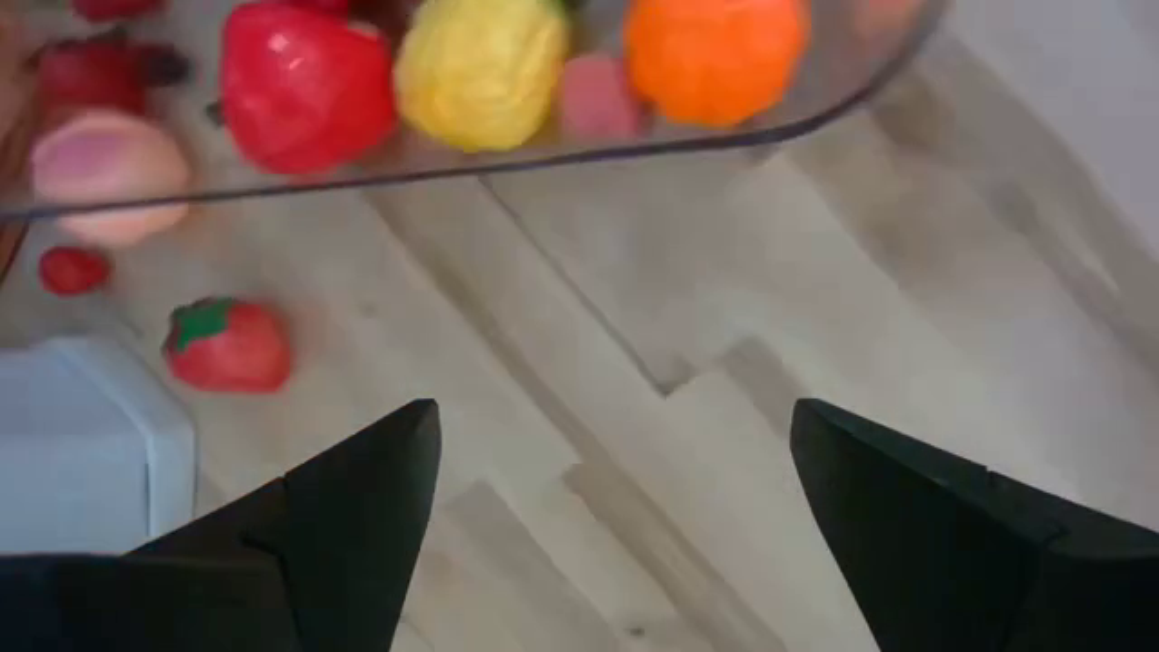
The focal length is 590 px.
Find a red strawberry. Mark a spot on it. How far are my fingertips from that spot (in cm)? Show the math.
Where the fingertips would meet: at (635, 424), depth: about 10.9 cm
Red strawberry: at (227, 345), depth: about 23.9 cm
Ahead = object depth - fingertip depth = 23.9 - 10.9 = 13.0 cm
Right of the fingertips: about -15.3 cm
Down from the fingertips: about -1.0 cm
Straight-line distance = sqrt(ahead^2 + right^2 + down^2) = sqrt(13.0^2 + (-15.3)^2 + (-1.0)^2) = 20.1 cm
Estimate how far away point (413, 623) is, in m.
0.290
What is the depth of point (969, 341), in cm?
19.1
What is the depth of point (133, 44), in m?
0.252
